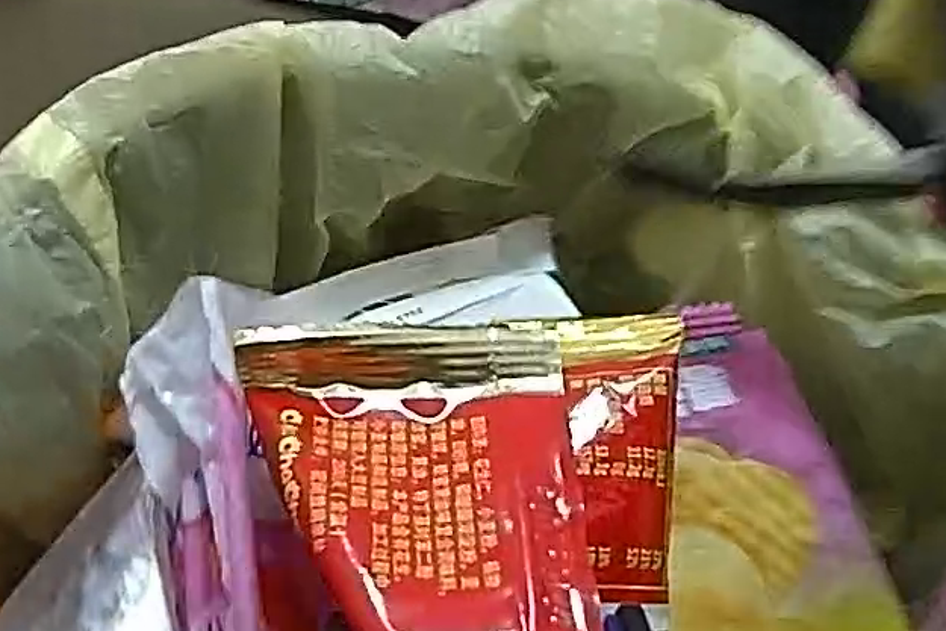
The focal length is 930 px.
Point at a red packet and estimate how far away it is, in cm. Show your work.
Location: (415, 447)
Endpoints: (327, 586), (587, 546)
Size in pixels = √((587 − 327)² + (586 − 546)²) = 263 px
Real size ≈ 3.4 cm
Distance = focal length × real size ÷ size in pixels = 930 × 3.4 ÷ 263 = 12.0 cm
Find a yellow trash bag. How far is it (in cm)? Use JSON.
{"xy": [323, 147], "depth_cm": 16.0}
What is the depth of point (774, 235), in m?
0.174
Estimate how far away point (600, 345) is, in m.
0.133
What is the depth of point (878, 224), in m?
0.169
